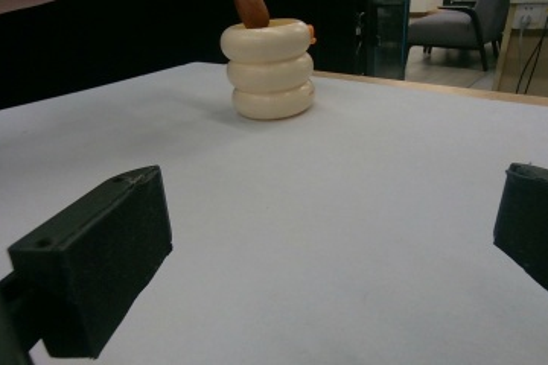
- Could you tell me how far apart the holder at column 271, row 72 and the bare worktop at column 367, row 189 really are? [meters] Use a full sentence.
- distance from the holder to the bare worktop is roughly 0.183 meters
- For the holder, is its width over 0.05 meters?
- Yes
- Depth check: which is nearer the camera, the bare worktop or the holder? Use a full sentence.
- Looking at the bare worktop and the holder, the camera sits closer to the bare worktop.
